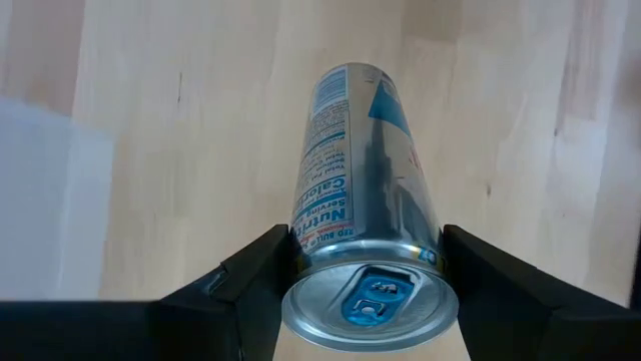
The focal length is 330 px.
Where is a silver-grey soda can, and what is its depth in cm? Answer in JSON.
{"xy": [371, 302], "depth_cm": 9.1}
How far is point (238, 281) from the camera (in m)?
0.067
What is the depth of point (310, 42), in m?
0.242
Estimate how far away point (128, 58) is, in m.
0.231
